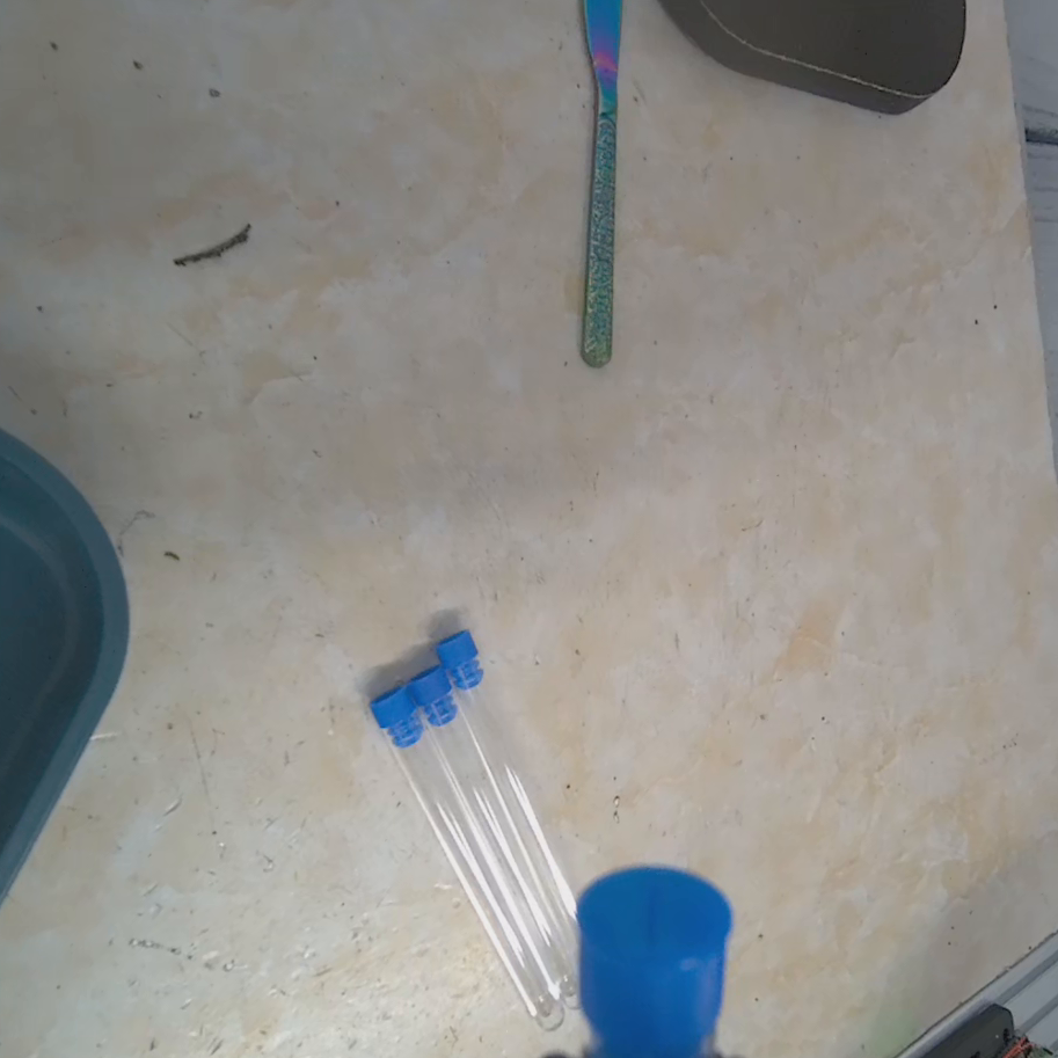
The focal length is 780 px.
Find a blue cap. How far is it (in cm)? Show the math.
Location: (668, 997)
Edges: (579, 988), (722, 988)
Apparent span = 722 − 579 = 143 px
Physical span ≈ 1.4 cm
Distance = focal length × physical span ÷ apparent span = 780 × 1.4 ÷ 143 = 7.6 cm
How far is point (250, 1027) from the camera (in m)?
0.28
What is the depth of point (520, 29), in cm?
33.5
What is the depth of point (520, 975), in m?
0.34
